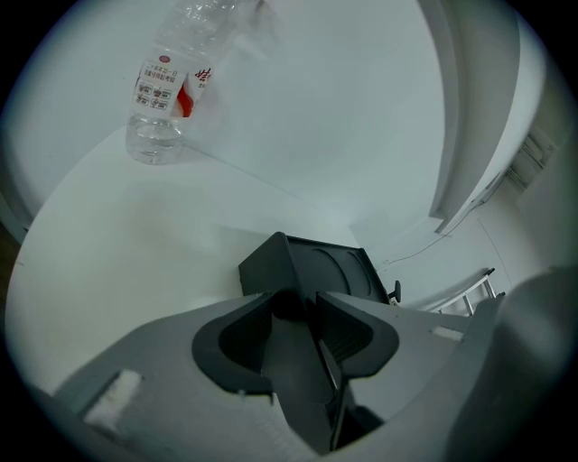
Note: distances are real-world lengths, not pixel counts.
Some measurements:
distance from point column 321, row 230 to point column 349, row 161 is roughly 20 cm
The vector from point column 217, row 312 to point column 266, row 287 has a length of 5 cm.
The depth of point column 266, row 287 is 11 cm.
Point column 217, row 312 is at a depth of 6 cm.
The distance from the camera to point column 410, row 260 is 144 cm.
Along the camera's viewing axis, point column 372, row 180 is 40 cm out.
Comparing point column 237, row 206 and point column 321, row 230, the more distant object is point column 321, row 230.
